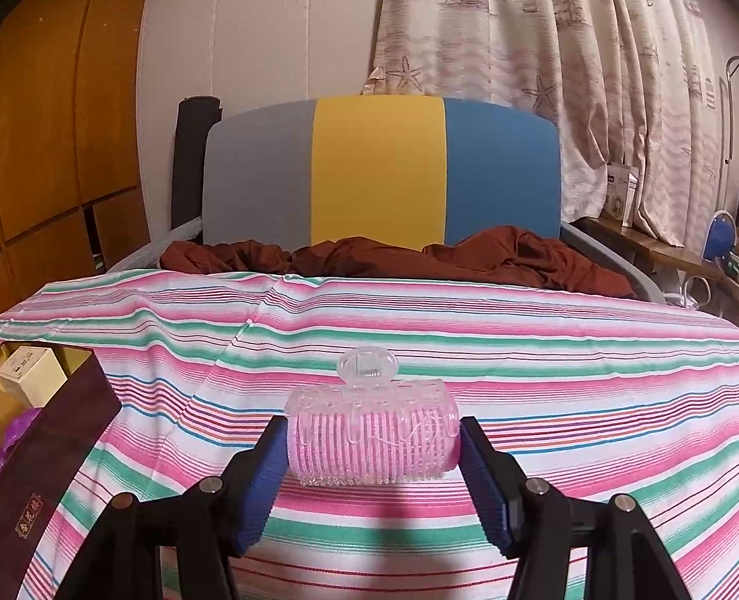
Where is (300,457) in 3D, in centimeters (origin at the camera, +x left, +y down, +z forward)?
(2.5, 5.6, 10.4)

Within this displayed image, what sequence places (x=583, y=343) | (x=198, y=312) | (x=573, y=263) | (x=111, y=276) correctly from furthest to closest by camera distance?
(x=573, y=263)
(x=111, y=276)
(x=198, y=312)
(x=583, y=343)

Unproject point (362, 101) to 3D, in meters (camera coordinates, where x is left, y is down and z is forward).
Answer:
(0.021, -0.603, 0.838)

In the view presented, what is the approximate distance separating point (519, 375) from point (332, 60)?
1.211 metres

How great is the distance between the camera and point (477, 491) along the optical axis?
0.079 meters

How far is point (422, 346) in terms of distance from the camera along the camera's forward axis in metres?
0.275

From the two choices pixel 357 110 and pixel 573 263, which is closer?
pixel 573 263

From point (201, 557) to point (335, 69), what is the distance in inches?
50.82

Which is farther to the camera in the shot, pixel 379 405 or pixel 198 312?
pixel 198 312

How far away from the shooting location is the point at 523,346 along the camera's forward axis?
0.279 m

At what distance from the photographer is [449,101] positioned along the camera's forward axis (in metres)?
0.823

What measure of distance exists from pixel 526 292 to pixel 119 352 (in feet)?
1.594

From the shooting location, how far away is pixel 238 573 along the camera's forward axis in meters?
0.100

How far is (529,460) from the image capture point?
6.45 inches

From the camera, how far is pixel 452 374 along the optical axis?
0.800 ft

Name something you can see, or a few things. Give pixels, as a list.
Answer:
- clear clip (372,433)

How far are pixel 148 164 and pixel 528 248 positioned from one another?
4.941ft

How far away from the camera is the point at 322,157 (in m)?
0.860
